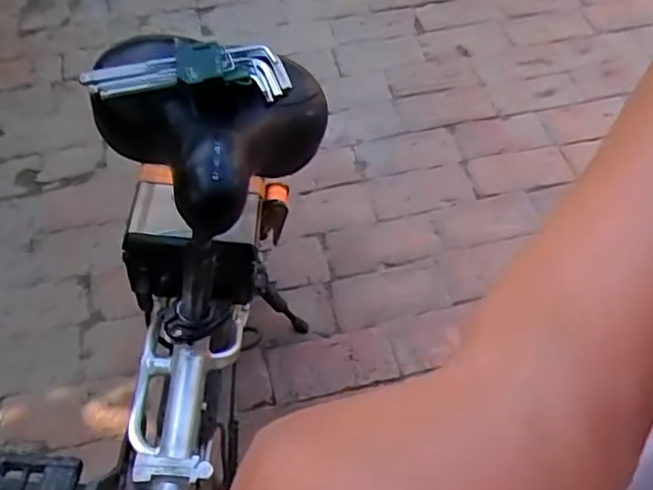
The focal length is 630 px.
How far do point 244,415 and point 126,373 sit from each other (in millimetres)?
243

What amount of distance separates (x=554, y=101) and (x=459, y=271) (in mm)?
638

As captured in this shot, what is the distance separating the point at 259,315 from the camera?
1.251 meters

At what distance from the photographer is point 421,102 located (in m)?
1.728

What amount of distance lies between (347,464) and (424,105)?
166.5 cm

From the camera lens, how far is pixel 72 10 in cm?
203.9

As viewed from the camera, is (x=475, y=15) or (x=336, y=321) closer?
(x=336, y=321)

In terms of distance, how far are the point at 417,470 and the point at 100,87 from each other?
19.12 inches

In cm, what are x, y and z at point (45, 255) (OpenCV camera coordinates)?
(-62.8, 2.3, 141.6)

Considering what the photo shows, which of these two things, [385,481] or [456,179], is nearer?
[385,481]

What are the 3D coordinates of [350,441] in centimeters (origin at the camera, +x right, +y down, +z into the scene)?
(0.5, 4.4, 14.1)

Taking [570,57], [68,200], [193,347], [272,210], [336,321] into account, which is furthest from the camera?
[570,57]

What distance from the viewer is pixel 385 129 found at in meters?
1.668

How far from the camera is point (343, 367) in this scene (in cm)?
127.6

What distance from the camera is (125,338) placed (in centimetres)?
125.2

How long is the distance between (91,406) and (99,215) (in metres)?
0.465

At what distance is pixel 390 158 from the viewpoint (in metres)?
1.606

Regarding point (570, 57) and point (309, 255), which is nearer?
point (309, 255)

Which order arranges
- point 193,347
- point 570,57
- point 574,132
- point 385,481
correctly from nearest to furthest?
point 385,481, point 193,347, point 574,132, point 570,57

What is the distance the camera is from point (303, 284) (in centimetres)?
137.0

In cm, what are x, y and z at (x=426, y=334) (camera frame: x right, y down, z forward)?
(20.6, 18.3, 130.4)

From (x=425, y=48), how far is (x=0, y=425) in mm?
1472

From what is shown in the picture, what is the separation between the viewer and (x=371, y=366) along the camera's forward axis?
1.280 meters
